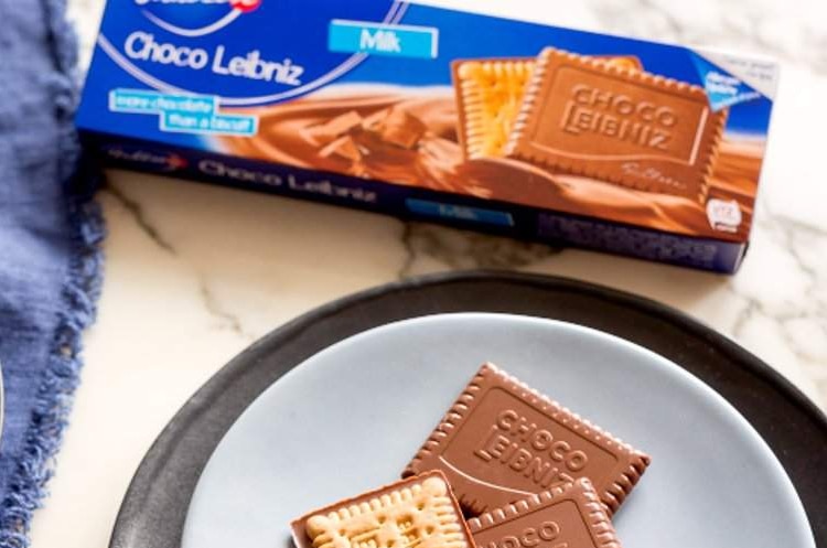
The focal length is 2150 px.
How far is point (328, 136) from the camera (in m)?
0.68
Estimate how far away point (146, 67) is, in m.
0.69
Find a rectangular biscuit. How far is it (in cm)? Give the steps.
Position in the image: (522, 448)
Edges: (431, 434), (647, 463)
Apparent span = sqrt((647 - 431)^2 + (463 - 434)^2) = 218 px
Physical span: about 6.3 cm
Depth = focal length * physical span / apparent span = 2150 * 6.3 / 218 = 62.1 cm
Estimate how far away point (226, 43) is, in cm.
69.1
